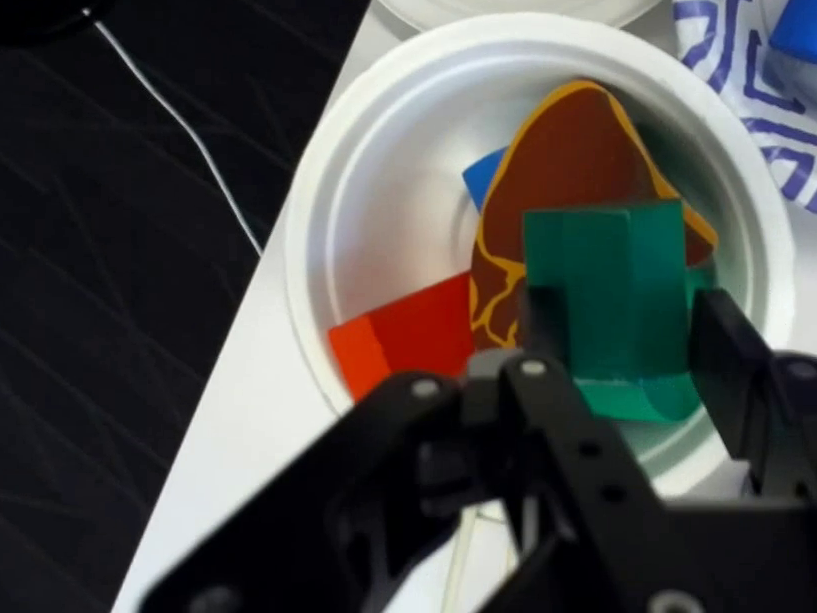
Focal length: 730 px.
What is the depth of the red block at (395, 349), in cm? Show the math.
Actual span ~ 4.3 cm
Edges: (341, 372), (469, 320)
Apparent span = sqrt((469 - 341)**2 + (372 - 320)**2) = 138 px
Depth = focal length * actual span / apparent span = 730 * 4.3 / 138 = 22.7 cm
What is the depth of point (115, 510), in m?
1.23
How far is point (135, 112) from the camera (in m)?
1.09
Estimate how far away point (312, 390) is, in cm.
33.5
